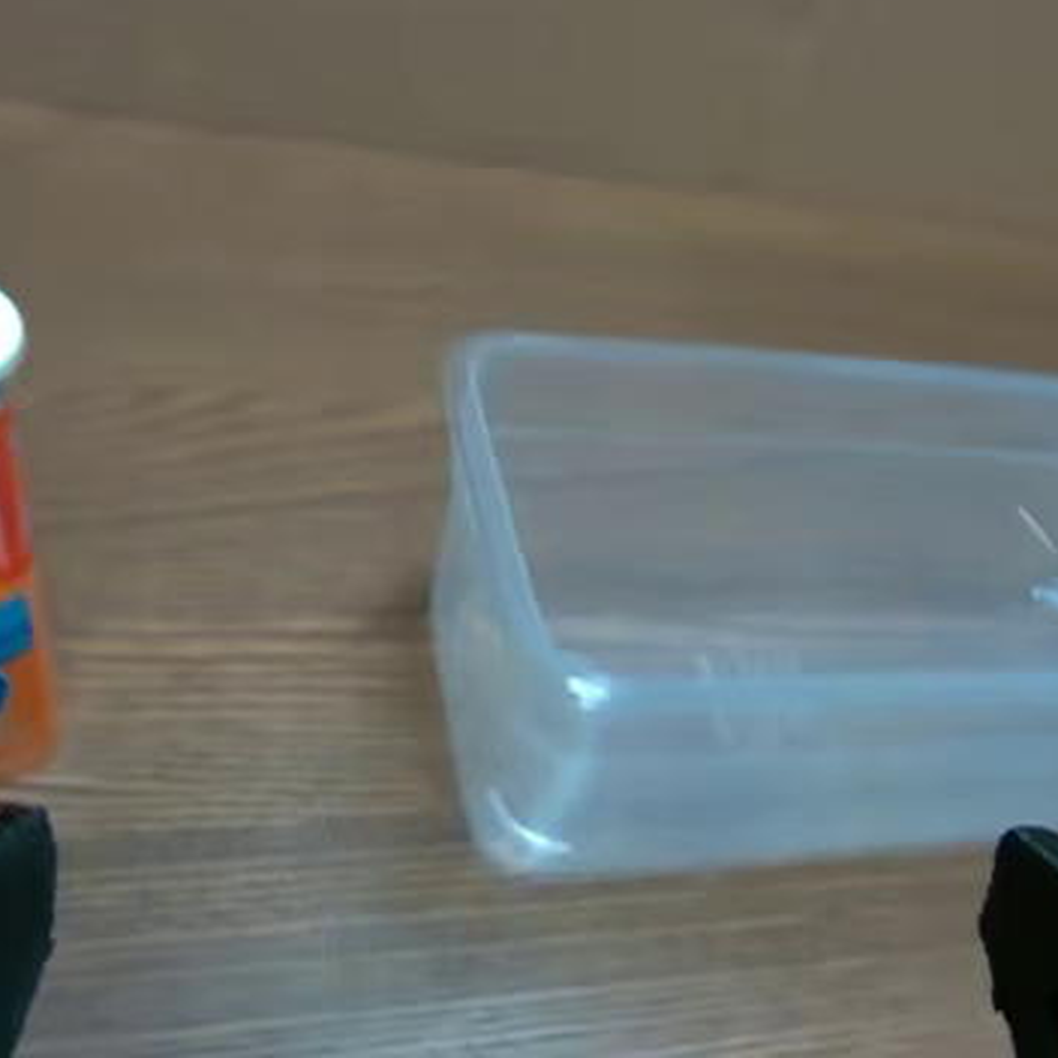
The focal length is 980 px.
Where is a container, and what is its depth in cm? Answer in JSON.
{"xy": [870, 605], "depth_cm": 39.1}
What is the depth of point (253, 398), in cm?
39.7
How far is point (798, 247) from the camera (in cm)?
62.4
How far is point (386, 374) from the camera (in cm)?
42.7
